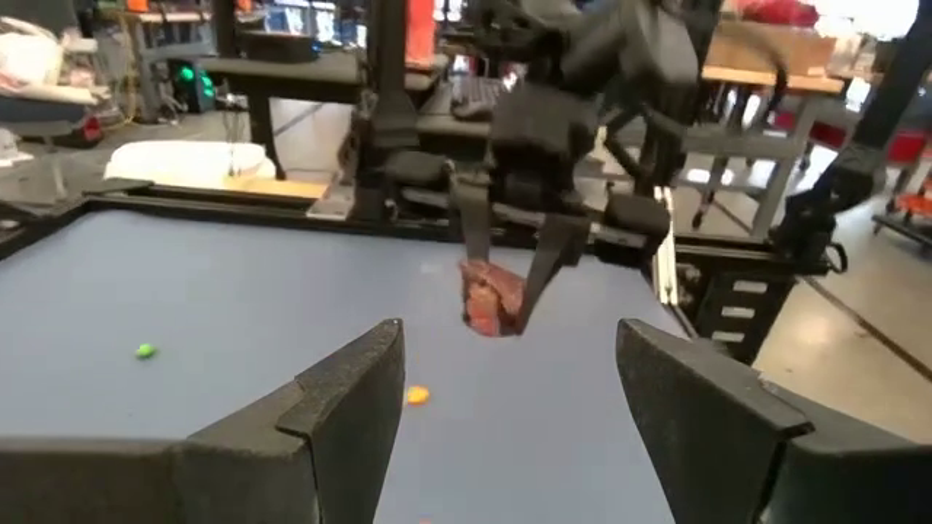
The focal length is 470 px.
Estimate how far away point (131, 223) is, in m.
0.591
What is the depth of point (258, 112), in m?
2.894
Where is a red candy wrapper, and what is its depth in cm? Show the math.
Location: (492, 286)
Opposite edges: (492, 264), (492, 335)
Size in the image = 335 − 264 = 71 px
Physical size ≈ 4.4 cm
Distance from the camera = focal length × physical size / size in the image = 470 × 4.4 / 71 = 29.1 cm
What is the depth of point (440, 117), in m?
0.972
